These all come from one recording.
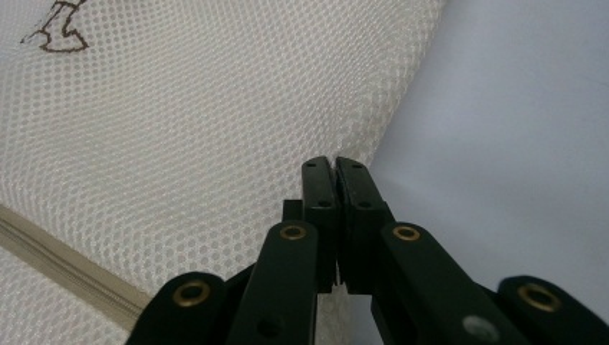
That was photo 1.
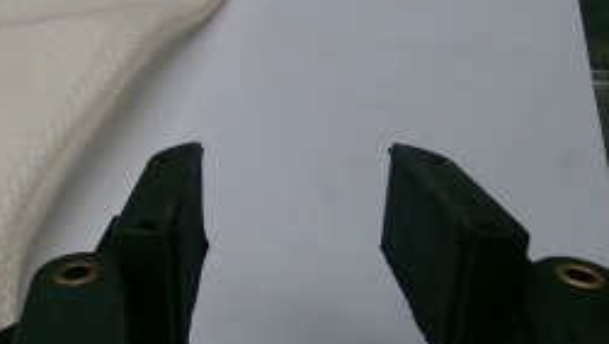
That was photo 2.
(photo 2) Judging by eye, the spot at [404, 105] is 25.3 cm from the camera.
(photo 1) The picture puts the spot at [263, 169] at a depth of 13.0 cm.
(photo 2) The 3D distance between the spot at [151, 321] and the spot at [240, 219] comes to 14.1 cm.
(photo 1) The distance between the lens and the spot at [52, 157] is 15.3 cm.
